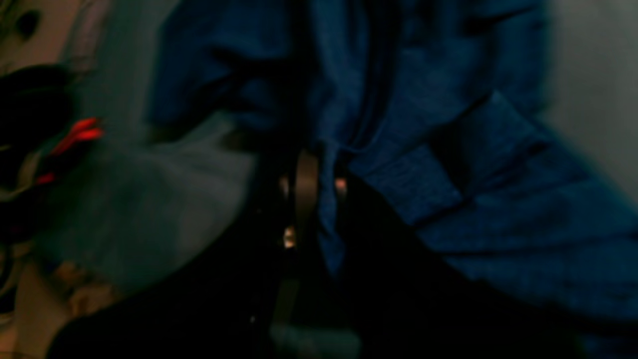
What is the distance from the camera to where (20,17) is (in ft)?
1.703

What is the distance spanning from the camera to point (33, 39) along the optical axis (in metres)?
0.475

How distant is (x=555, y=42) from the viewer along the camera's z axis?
0.462 feet

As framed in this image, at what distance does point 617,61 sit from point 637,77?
0.012 metres

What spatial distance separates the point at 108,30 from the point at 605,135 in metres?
0.470

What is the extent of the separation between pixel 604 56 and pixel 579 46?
1.2cm

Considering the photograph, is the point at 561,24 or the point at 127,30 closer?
the point at 561,24

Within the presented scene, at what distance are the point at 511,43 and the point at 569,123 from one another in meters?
0.050

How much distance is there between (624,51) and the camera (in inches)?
5.26

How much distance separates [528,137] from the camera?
0.132 metres

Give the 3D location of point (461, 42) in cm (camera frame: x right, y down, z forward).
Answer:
(7.8, -7.6, 14.9)

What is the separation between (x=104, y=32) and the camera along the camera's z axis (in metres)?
0.331

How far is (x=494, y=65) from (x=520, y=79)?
15 mm

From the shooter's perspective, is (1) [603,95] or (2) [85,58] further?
(2) [85,58]

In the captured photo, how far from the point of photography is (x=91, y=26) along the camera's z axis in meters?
0.346

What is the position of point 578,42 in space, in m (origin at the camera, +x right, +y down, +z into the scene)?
(0.137, -0.073, 0.142)

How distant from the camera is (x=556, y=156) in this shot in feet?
0.423

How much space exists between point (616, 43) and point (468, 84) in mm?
73

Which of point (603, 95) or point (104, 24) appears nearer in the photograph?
point (603, 95)

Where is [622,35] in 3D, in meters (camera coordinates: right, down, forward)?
(0.153, -0.074, 0.135)

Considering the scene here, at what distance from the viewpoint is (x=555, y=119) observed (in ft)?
0.434
